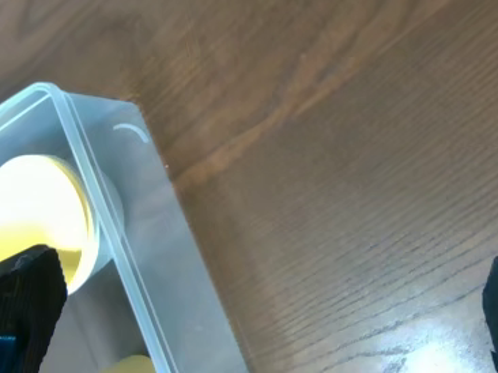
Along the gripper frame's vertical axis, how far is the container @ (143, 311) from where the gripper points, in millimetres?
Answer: It's 147 millimetres down in the gripper's frame.
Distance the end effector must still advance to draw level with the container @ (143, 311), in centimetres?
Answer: Approximately 12.9 centimetres.
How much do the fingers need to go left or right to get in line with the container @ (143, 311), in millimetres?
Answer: Looks like 78 millimetres left.
